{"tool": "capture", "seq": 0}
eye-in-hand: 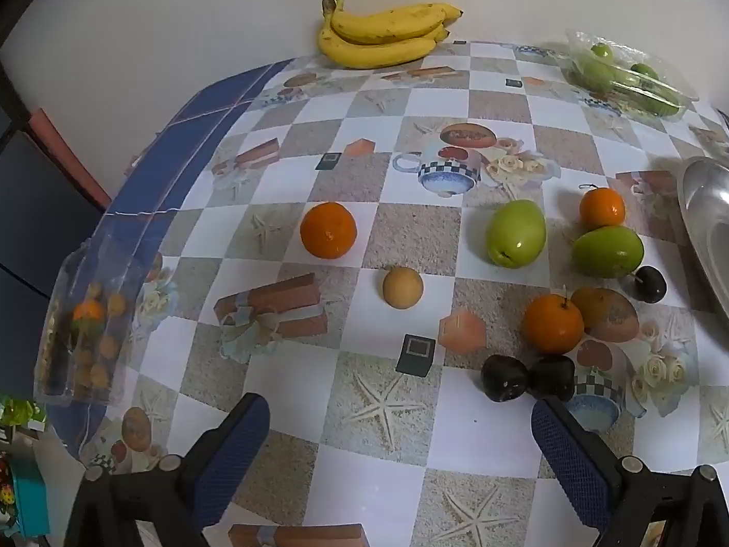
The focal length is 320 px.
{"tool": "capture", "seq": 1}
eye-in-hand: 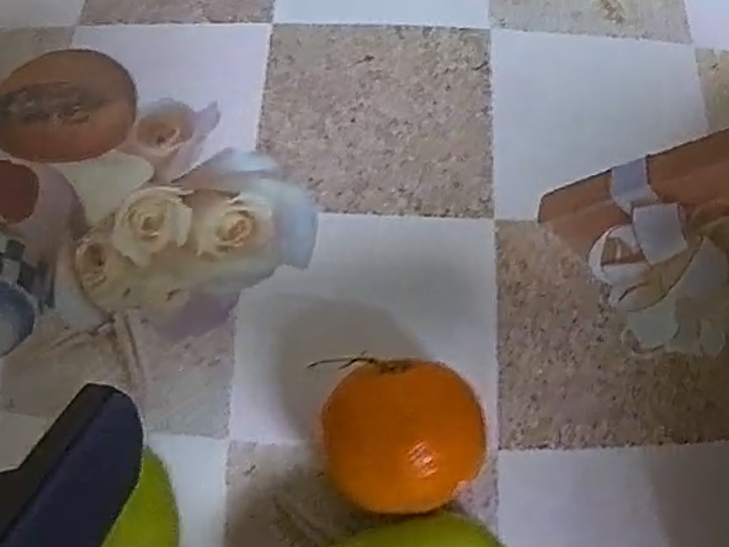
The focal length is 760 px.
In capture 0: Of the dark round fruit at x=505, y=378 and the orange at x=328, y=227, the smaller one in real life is the dark round fruit.
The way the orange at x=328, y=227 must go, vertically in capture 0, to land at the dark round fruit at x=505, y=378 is down.
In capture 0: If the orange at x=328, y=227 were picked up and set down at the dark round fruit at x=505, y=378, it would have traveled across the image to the right.
